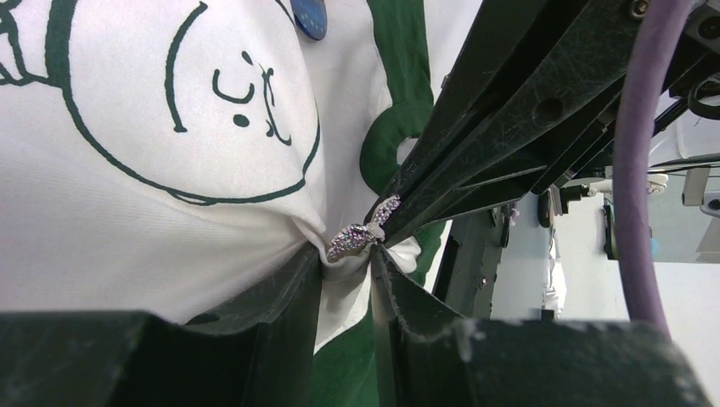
Sideways, where's the shirt at (127, 170) compared to the fingertips?
A: right: 2.6 in
B: left: 2.6 in
B
What's the straight-line gap from fingertip to the sparkling brooch at (361, 234)?
A: 0.4 in
B: 0.8 in
A
Could you estimate how far the shirt at (127, 170) is from the camera?
A: 6.3 in
B: 4.4 in
B
